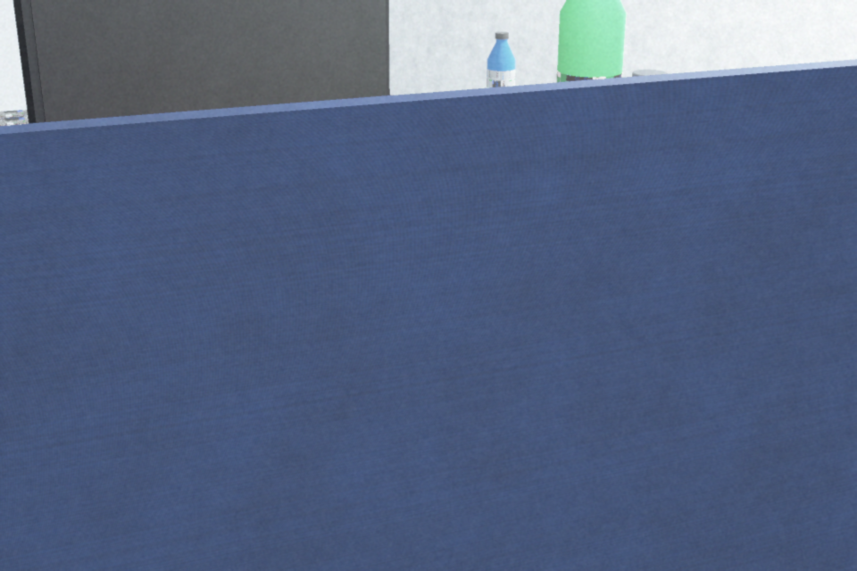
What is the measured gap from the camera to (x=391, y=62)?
18.691 feet

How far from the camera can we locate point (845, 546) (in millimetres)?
1000

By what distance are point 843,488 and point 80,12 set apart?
734 millimetres

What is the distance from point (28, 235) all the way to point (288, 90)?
0.542 meters

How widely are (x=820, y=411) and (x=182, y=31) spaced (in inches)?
24.67

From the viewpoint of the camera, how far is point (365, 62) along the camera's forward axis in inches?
50.89

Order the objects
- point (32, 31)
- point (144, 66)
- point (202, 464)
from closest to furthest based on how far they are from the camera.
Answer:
point (202, 464) → point (32, 31) → point (144, 66)

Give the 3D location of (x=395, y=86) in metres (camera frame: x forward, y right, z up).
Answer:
(5.716, -0.162, 0.993)

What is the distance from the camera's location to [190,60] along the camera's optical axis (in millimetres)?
1015

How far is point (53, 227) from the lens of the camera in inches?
25.97

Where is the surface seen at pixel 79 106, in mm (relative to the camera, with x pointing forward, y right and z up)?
(903, -274, 141)

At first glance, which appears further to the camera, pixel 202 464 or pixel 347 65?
pixel 347 65

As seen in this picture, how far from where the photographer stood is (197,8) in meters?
1.012

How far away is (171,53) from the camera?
99.1cm

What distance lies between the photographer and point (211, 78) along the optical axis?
3.431 feet

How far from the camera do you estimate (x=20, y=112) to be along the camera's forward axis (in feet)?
17.631

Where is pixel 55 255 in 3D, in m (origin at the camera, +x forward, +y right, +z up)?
(0.666, -0.216, 0.017)

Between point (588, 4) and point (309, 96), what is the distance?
0.472 meters

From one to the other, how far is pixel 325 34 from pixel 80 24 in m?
0.362

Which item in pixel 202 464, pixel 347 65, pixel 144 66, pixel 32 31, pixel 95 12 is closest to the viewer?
pixel 202 464

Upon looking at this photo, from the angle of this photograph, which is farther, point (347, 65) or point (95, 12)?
point (347, 65)

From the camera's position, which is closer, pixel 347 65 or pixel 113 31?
pixel 113 31

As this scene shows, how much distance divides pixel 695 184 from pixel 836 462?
30.6cm
